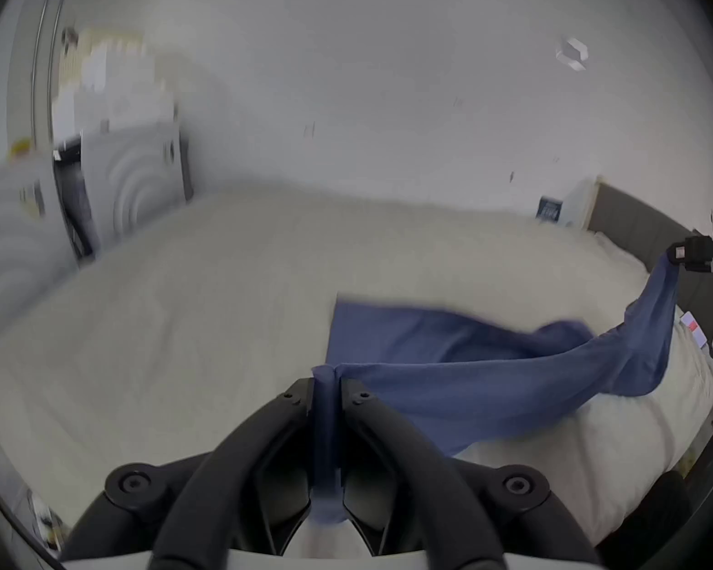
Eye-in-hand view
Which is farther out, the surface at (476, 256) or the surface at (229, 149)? the surface at (229, 149)
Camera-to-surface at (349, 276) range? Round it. 52 cm
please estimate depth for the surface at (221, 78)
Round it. 81 cm
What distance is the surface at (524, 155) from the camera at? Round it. 101 cm
